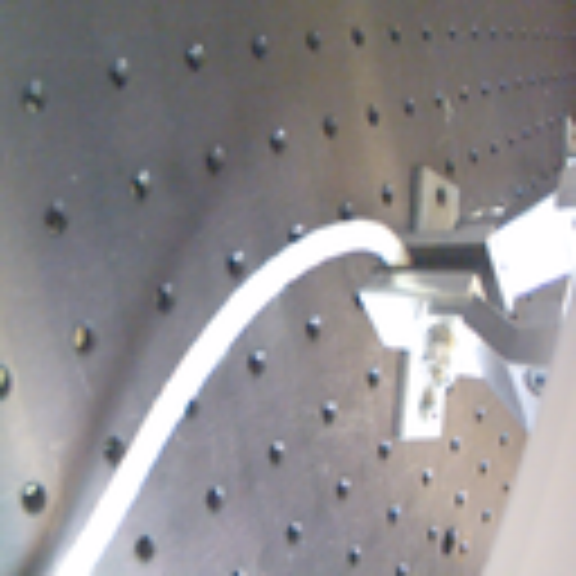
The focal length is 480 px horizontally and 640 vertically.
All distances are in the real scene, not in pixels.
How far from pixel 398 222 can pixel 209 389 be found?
98 millimetres

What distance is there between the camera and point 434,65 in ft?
0.70

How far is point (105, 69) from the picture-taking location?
12.1 cm

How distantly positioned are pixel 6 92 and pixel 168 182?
0.05 meters

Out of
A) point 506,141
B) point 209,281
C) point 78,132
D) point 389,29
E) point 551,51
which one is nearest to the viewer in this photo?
point 78,132

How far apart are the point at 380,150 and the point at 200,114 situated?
0.263 feet

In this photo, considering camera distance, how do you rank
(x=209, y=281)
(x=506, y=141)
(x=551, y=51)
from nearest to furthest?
(x=209, y=281)
(x=506, y=141)
(x=551, y=51)

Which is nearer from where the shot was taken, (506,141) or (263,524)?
(263,524)

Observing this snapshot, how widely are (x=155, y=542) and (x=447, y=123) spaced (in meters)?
0.19

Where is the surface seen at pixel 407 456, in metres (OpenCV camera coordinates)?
(0.053, 0.054, 0.200)

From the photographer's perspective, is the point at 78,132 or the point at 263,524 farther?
the point at 263,524

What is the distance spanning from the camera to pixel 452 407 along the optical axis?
221 millimetres

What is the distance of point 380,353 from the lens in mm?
188

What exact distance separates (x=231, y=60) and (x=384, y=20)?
0.269 feet

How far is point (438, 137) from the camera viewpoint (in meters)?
0.21

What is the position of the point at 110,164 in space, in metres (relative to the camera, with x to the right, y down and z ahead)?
(-0.047, -0.026, 0.123)

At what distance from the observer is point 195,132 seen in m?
0.14

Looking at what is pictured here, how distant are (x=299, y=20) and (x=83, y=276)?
10.1 cm

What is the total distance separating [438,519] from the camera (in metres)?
0.22

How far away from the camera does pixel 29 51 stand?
10.8cm

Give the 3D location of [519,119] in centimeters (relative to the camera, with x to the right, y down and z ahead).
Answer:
(14.7, -8.1, 27.1)

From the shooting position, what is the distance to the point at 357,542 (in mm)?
181

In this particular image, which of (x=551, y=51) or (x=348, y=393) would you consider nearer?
(x=348, y=393)
